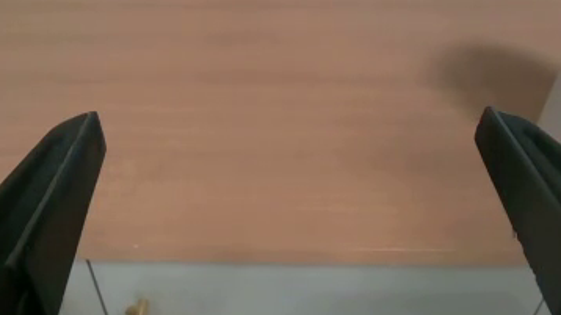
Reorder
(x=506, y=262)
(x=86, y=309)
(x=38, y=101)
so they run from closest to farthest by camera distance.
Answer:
(x=506, y=262), (x=86, y=309), (x=38, y=101)

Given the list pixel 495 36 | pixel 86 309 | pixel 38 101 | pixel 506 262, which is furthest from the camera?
pixel 495 36

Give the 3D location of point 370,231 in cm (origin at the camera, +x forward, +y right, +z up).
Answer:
(39.2, 6.7, -5.5)

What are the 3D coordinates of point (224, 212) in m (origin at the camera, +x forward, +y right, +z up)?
(0.406, -0.044, -0.043)

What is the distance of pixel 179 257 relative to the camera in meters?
0.380

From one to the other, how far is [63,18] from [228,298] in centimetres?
48.4

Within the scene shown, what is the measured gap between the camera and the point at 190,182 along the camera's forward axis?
1.417ft

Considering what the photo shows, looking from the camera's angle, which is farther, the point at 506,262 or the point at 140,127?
the point at 140,127

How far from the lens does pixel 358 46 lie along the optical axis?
628 mm

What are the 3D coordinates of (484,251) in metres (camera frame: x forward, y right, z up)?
(0.380, 0.148, -0.068)

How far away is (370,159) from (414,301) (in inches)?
5.00

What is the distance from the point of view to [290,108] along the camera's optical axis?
0.520m

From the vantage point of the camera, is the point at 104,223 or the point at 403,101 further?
the point at 403,101

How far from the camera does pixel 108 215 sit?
0.402 meters

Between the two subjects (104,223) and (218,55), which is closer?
(104,223)

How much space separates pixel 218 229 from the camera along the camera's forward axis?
1.281ft

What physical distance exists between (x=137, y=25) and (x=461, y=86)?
418 millimetres

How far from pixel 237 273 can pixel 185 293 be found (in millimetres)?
55

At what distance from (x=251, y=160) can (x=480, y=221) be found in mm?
192

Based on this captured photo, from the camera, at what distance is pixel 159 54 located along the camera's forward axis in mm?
613

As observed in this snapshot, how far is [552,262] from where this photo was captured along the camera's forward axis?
108 mm

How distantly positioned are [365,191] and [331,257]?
71 millimetres

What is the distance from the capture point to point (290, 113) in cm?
51.2
